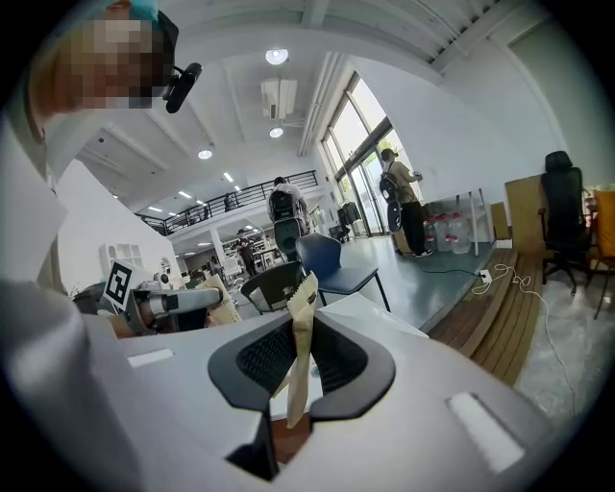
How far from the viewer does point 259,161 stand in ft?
17.95

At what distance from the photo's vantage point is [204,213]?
528.9cm

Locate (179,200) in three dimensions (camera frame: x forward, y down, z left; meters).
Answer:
(5.077, -1.835, 5.725)

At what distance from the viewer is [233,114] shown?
375.4 centimetres

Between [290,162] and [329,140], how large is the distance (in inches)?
73.65

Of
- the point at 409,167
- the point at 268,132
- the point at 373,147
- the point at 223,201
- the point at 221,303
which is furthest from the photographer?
the point at 223,201

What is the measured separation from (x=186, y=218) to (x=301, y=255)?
21.319ft

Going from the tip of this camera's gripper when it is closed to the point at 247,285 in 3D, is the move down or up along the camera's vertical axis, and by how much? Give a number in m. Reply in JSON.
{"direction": "down", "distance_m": 0.245}

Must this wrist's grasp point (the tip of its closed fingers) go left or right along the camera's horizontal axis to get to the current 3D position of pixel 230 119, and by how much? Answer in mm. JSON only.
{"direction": "left", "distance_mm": 2778}

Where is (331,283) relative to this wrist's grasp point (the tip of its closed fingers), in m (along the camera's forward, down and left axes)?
(0.882, 0.242, -0.164)

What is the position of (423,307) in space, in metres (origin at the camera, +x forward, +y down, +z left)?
(0.951, 0.533, -0.935)

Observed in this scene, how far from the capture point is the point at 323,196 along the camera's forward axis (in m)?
5.92

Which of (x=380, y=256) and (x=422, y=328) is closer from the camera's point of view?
(x=422, y=328)

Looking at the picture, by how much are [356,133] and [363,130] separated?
28.9 cm

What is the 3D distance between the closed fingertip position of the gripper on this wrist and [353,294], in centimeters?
63.0

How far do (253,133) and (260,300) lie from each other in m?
6.17

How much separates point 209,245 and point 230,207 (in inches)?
78.60

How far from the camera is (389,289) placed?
1409 millimetres

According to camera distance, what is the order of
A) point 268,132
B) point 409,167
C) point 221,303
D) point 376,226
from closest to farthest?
point 221,303, point 409,167, point 376,226, point 268,132

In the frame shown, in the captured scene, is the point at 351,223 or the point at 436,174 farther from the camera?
the point at 351,223

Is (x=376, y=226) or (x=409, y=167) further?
(x=376, y=226)

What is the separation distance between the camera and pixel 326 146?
196.24 inches

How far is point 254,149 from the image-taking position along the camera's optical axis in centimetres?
529.3

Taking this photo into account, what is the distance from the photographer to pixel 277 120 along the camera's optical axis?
430.7 cm

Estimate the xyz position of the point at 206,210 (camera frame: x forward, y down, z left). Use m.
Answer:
(5.311, -1.292, 4.288)

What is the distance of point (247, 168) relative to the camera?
17.713 ft

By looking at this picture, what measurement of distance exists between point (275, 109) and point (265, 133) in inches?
74.41
